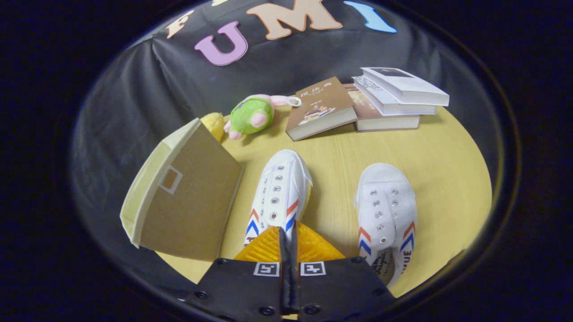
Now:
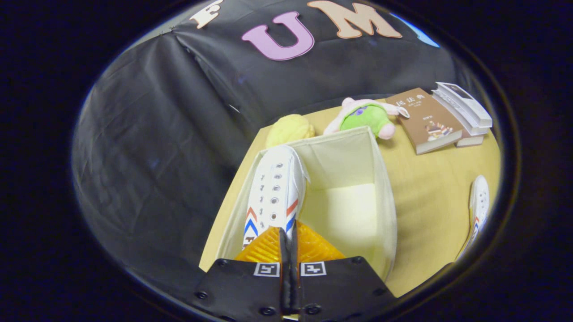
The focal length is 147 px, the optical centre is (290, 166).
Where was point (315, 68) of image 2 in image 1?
[247, 69]
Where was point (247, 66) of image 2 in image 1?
[196, 71]
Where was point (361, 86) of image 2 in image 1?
[292, 81]
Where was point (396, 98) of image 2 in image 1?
[306, 89]
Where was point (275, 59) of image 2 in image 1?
[217, 65]
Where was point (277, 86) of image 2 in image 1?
[217, 88]
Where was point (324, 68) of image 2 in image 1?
[255, 69]
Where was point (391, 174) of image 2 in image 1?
[258, 158]
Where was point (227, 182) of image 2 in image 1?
hidden
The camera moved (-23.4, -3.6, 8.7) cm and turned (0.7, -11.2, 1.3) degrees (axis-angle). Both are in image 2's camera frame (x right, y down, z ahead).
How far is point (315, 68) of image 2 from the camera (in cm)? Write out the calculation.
Match in image 1: (247, 69)
Lens distortion: too large to triangulate
Depth by eye ≈ 52.6 cm
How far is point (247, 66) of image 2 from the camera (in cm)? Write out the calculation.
Match in image 1: (196, 71)
Lens distortion: too large to triangulate
Depth by eye ≈ 56.7 cm
